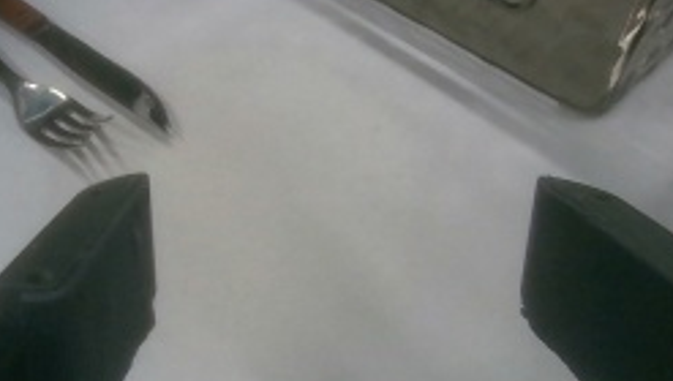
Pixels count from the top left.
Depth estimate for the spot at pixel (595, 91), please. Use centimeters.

~21.3 centimeters

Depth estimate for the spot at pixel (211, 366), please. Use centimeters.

~17.3 centimeters

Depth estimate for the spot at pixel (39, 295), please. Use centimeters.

~6.3 centimeters

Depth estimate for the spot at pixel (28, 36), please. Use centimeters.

~26.9 centimeters

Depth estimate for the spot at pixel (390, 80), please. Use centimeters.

~24.0 centimeters

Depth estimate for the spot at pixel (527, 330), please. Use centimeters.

~17.6 centimeters

